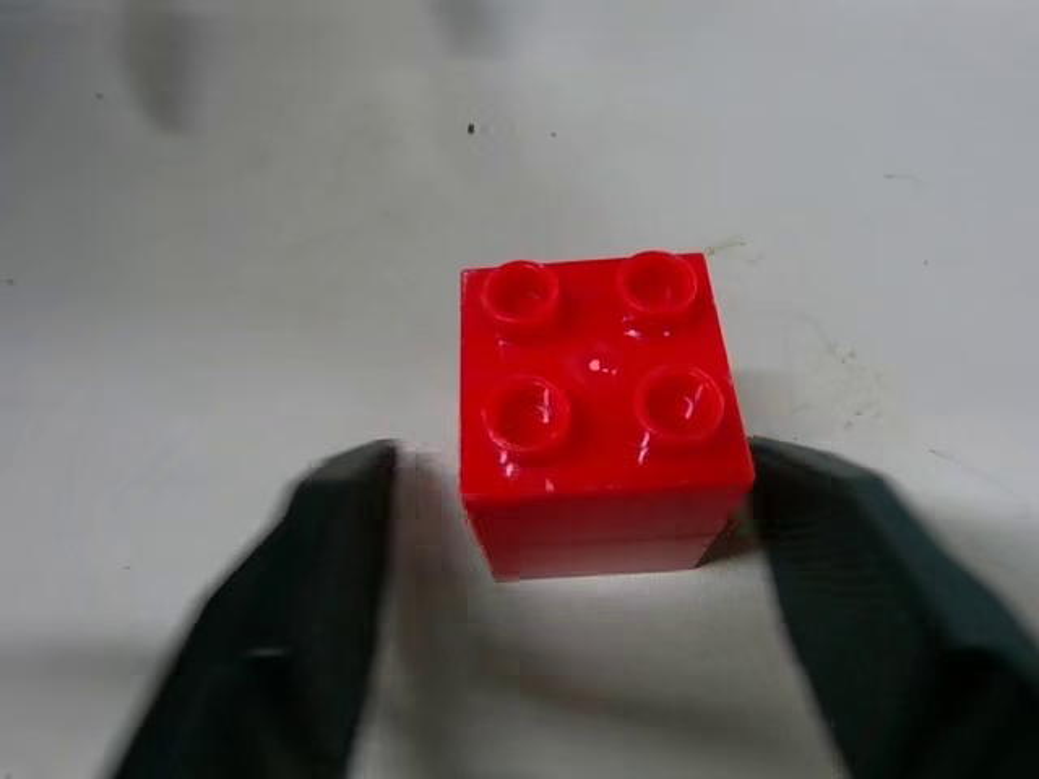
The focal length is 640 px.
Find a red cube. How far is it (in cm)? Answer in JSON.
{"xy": [607, 463], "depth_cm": 7.5}
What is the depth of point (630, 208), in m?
0.130
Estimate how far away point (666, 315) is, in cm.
8.0
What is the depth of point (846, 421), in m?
0.107
